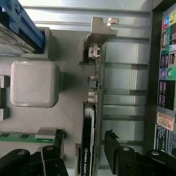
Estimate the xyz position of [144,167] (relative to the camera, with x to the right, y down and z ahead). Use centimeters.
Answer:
(3.3, 4.6, 9.4)

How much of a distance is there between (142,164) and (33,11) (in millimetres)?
241

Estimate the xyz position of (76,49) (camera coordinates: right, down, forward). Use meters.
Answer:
(-0.018, -0.057, 0.233)

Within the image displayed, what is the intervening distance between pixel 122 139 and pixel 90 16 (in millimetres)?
197

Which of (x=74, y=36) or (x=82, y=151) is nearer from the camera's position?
(x=82, y=151)

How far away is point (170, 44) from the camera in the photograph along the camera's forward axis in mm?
208

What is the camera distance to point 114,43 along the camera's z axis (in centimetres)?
24.4

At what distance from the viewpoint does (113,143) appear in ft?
0.401

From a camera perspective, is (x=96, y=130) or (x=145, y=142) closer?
(x=96, y=130)

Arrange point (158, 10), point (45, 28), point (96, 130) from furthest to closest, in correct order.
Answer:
point (158, 10) → point (45, 28) → point (96, 130)

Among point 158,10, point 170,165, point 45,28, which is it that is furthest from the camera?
point 158,10

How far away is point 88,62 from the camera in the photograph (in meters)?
0.231

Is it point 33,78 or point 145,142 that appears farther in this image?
point 145,142

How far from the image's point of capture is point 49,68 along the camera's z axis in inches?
3.75

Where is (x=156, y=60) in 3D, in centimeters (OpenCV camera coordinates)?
(9.8, -3.9, 23.1)

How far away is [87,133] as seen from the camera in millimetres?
165

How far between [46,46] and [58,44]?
0.139 feet

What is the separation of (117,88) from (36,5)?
176 millimetres

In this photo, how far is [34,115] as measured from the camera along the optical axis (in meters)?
0.235

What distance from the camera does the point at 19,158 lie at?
8.8cm

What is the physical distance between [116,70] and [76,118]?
0.308 ft

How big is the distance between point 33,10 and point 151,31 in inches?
6.96

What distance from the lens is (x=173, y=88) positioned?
199 millimetres
